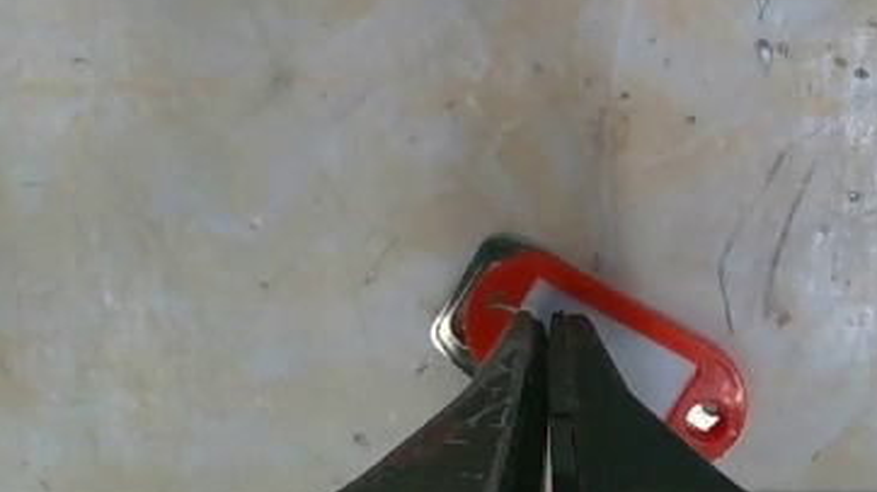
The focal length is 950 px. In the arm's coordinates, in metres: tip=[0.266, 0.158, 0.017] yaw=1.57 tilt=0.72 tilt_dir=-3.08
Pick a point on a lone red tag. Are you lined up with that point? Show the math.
Lone red tag: at (640, 352)
Where the gripper would land, going straight down: (557, 319)
Error right in the picture ≈ 0.014 m
Error up in the picture ≈ -0.005 m
Picture right, in the arm's axes = (cos(yaw), sin(yaw)) = (cos(1.57), sin(1.57)) = (0.001, 1.000)
Picture up, in the arm's axes = (-sin(yaw), cos(yaw)) = (-1.000, 0.001)
Move = error right × picture right + error up × picture up = 0.014 × (0.001, 1.000) + (-0.005) × (-1.000, 0.001) = (0.005, 0.014) m
Goal = tip + move = (0.266, 0.158) + (0.005, 0.014) = (0.271, 0.172) m
Distance to move = √(0.005² + 0.014²) = 0.015 m
Lined up (within 0.02 m)? 0.015 < 0.02, so yes
